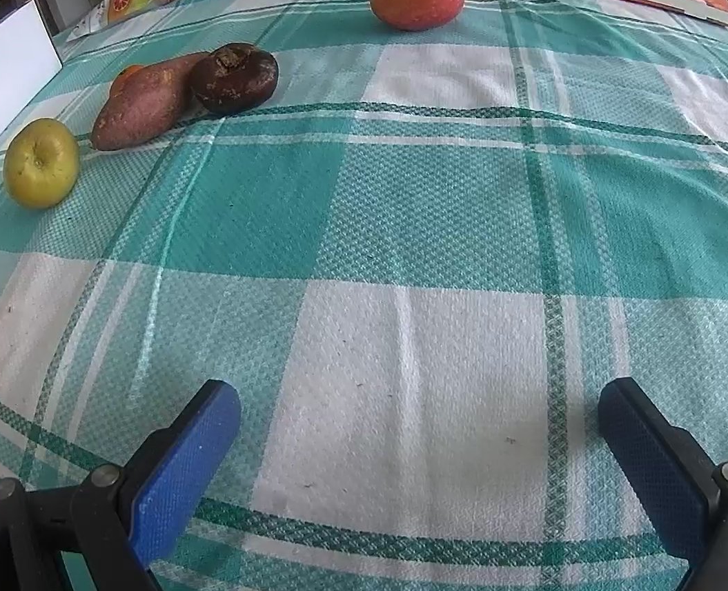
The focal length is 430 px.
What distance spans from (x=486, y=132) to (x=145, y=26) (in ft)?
1.37

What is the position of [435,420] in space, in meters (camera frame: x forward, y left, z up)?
(0.111, -0.019, -0.034)

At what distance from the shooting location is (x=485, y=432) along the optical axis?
0.11m

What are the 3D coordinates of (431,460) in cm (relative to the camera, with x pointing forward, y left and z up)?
(10.4, -1.7, -4.3)

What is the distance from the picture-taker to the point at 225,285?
14.4cm

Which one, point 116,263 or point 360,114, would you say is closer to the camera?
point 116,263

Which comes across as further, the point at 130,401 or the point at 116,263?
the point at 116,263

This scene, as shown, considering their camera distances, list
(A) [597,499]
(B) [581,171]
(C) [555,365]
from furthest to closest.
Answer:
(B) [581,171] → (C) [555,365] → (A) [597,499]

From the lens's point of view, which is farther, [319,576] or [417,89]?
[417,89]

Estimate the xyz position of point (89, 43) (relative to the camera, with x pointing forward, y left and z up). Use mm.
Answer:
(376, 356, 296)

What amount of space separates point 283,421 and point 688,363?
0.12m

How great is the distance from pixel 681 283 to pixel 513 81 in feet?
0.44

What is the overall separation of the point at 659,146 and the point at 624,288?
89 mm

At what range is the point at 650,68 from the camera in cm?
18.8

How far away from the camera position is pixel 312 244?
5.87 inches

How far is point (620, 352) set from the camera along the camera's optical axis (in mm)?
110

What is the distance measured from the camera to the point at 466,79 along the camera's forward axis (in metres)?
0.19

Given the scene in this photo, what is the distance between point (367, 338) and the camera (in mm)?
126

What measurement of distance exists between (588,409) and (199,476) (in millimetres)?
103

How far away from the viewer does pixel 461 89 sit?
188mm

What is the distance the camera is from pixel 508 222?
0.464ft

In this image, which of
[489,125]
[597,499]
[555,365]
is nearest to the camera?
[597,499]

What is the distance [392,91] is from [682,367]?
17.6 centimetres
